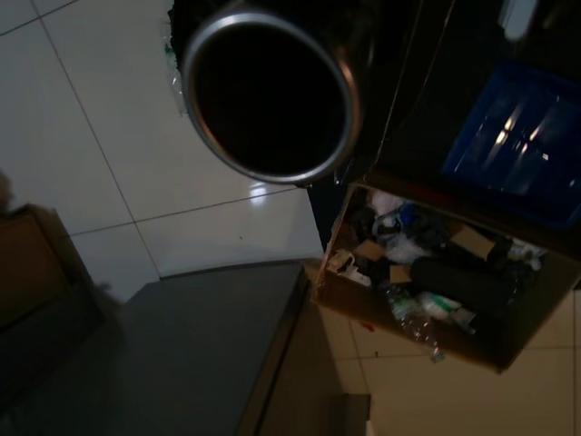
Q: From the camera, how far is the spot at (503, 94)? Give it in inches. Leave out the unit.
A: 23.8
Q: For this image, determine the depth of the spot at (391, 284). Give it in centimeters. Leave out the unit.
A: 77.5
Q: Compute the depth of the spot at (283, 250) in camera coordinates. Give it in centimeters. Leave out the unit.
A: 89.8
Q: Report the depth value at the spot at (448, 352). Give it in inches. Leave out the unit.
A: 27.4
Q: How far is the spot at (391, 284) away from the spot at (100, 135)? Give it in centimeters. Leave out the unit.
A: 79.2
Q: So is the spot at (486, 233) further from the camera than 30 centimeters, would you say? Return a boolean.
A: true
